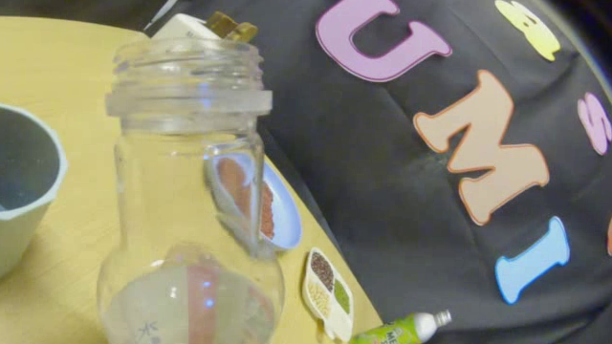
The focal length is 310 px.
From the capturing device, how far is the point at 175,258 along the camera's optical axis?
7.2 centimetres

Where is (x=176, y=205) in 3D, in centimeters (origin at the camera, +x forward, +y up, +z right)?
(7.1, -0.9, -3.1)

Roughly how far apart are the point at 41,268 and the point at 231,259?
198mm

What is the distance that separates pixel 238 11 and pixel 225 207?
3.068ft

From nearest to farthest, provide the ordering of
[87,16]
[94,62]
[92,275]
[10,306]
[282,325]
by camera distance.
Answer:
[10,306], [92,275], [282,325], [94,62], [87,16]

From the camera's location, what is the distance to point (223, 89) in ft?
0.235

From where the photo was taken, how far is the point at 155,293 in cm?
6.8

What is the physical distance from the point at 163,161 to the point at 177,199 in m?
0.011

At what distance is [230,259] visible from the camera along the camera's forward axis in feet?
0.259

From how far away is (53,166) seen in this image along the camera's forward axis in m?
0.123

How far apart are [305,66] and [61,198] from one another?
2.361ft

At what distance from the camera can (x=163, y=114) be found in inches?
2.60

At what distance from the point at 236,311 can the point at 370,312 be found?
2.251 feet

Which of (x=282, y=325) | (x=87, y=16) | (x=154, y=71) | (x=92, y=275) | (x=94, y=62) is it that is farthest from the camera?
(x=87, y=16)

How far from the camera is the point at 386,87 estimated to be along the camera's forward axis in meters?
0.762

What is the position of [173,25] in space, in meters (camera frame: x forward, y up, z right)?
(0.358, 0.239, -0.150)

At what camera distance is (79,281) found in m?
0.181

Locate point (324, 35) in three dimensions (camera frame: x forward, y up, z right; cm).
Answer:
(77.3, 41.9, 8.4)

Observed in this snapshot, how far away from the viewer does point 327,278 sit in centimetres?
52.0

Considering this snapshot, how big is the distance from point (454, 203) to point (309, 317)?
1.770 ft

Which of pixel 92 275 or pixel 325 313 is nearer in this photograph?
pixel 92 275

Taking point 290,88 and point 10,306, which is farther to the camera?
point 290,88
